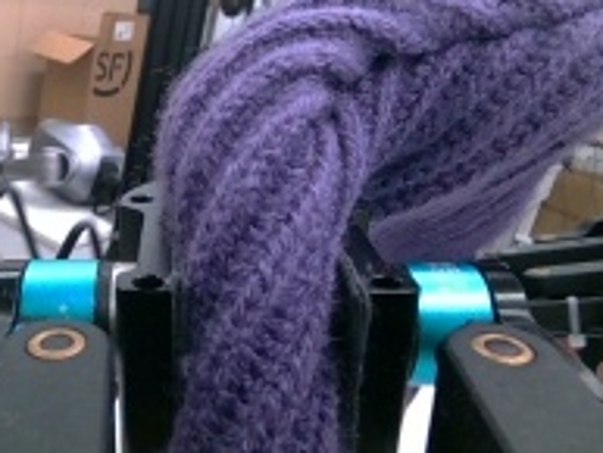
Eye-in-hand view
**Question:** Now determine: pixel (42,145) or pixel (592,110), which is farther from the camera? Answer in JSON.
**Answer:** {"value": "pixel (42,145)"}

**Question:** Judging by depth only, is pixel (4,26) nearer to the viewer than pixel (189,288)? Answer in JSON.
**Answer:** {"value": false}

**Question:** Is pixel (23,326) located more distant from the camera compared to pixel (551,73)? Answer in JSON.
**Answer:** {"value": false}

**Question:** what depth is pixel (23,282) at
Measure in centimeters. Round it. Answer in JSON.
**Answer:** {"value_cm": 8}

